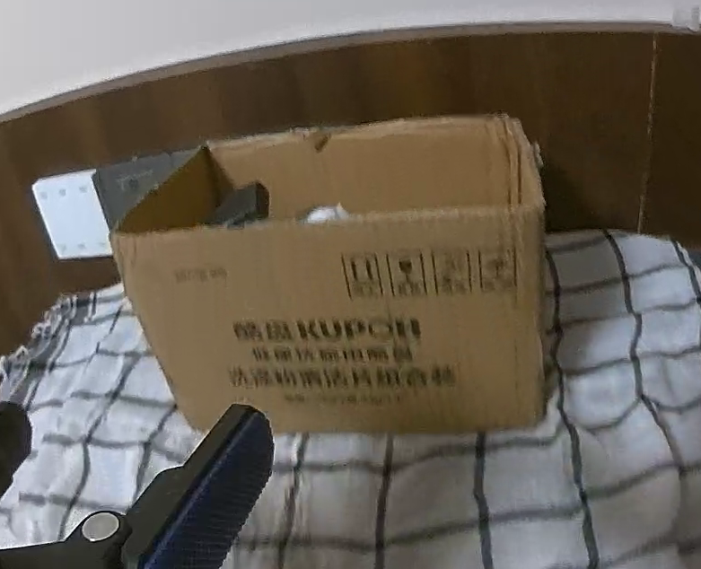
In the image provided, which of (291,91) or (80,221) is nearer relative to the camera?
(291,91)

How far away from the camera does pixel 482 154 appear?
14.36 inches

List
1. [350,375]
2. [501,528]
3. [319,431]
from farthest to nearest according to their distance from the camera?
[319,431]
[350,375]
[501,528]

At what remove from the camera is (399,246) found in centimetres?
25.1

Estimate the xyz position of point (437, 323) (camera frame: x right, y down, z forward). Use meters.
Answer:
(0.043, 0.019, 0.272)

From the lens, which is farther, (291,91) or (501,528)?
(291,91)

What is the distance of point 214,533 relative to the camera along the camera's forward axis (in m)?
0.085

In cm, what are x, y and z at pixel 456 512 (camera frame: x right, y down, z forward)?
(5.2, 12.5, 28.0)

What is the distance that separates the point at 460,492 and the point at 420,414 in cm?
5.1

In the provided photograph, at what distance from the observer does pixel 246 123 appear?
1.451 ft

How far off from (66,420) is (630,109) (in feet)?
1.666

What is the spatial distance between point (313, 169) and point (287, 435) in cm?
18.5

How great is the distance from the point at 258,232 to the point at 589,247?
0.299m

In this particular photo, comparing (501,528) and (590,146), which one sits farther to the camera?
(590,146)

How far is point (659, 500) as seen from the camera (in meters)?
0.238

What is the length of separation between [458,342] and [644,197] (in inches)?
10.62

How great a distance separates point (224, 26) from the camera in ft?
1.439

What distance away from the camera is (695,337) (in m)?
0.333

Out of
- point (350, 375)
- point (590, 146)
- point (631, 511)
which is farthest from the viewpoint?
point (590, 146)

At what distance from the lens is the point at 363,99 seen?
0.418 meters

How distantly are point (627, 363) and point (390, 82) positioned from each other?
27.0 centimetres

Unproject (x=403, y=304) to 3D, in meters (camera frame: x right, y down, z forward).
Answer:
(0.026, 0.010, 0.269)

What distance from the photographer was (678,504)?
0.229m
